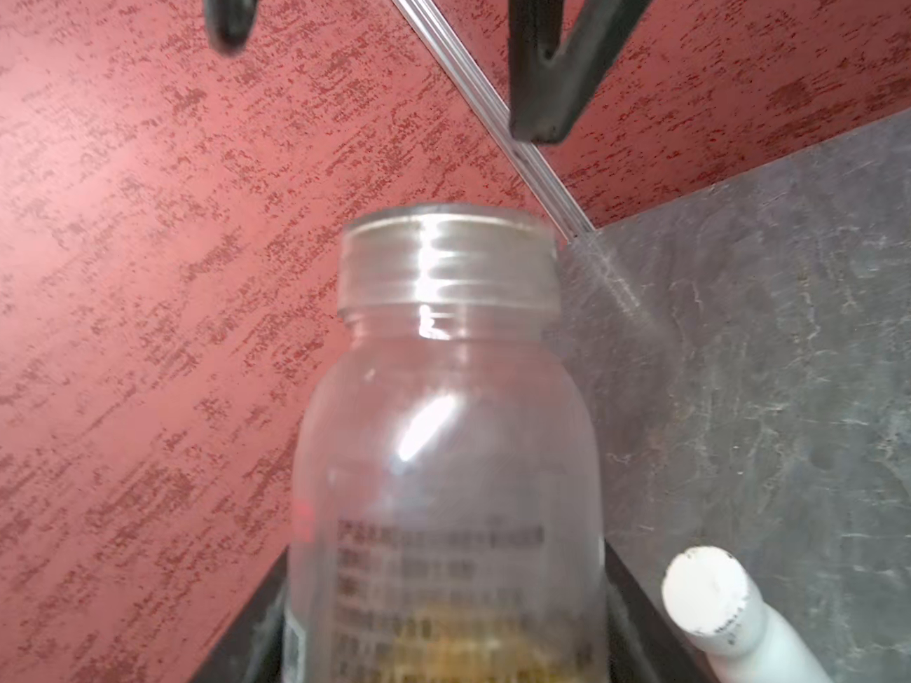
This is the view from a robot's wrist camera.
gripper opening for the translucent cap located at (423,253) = 0.5 in.
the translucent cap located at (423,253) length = 1.3 in.
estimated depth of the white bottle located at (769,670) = 6.6 in.
